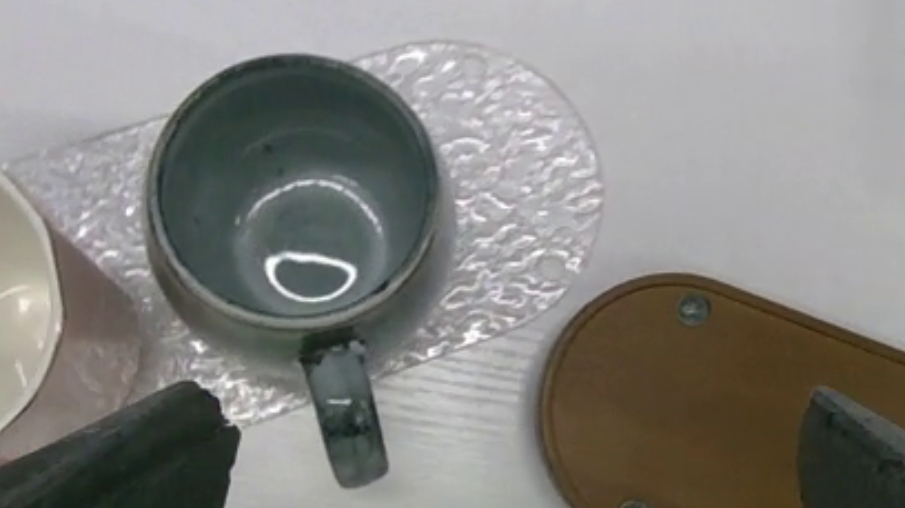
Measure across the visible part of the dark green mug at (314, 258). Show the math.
True size ~ 8.1 cm
Endpoints: (224, 345), (432, 145)
Apparent size = sqrt((432 - 224)**2 + (345 - 145)**2) = 289 px
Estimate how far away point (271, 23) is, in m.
0.366
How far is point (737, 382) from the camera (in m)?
0.343
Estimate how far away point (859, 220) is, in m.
0.389
